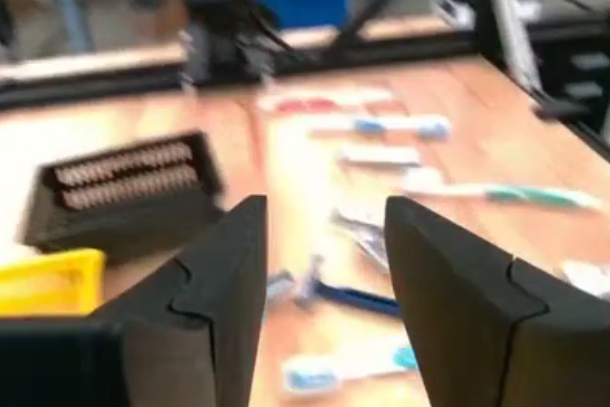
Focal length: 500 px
(1) How much more forward travel do the fingers need to be level with the razor at pixel <325, 291>? I need it in cm. Format: JSON
Solution: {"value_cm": 20.8}
(2) For the hand to aim right at the razor at pixel <325, 291>, up or down according to its camera? Format: JSON
Solution: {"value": "down"}
